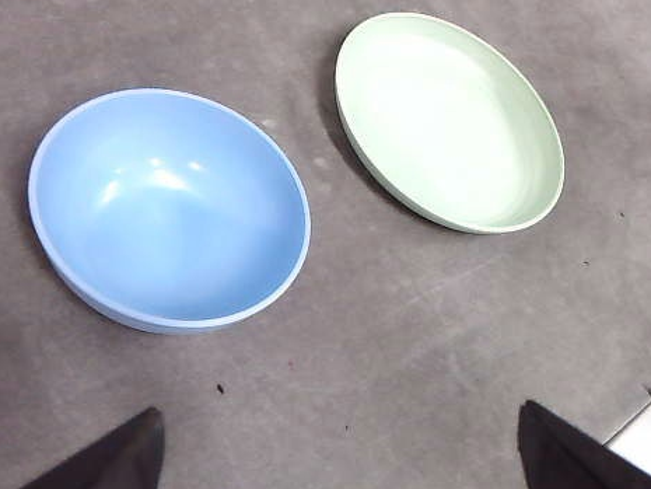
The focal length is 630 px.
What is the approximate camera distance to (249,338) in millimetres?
359

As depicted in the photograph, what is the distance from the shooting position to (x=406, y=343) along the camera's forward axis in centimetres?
39.8

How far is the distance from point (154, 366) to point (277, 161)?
5.14 inches

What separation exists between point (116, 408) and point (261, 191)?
141 mm

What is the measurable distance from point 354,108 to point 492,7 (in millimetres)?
248

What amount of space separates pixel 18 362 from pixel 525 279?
13.28 inches

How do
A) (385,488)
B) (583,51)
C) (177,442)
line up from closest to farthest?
(177,442) → (385,488) → (583,51)

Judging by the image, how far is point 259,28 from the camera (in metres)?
0.478

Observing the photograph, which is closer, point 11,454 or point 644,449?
point 11,454

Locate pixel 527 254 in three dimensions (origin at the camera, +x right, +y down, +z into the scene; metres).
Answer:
(0.154, 0.008, 0.481)

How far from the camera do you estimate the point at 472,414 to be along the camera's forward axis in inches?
15.45

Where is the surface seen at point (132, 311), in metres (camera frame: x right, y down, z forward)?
(-0.084, 0.030, 0.280)

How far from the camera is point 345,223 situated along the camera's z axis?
425mm

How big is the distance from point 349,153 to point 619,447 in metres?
0.275

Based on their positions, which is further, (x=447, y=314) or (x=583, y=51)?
(x=583, y=51)

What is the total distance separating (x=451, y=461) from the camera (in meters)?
0.371

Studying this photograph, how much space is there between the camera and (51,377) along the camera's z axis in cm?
30.8

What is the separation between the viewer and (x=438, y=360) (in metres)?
0.402

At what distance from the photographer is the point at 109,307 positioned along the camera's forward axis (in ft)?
0.919

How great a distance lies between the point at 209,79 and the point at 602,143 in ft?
1.215

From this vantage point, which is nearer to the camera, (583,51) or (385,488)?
(385,488)

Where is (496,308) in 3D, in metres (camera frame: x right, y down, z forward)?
(0.120, 0.045, 0.443)

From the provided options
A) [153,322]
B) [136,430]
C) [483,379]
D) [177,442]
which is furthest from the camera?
[483,379]
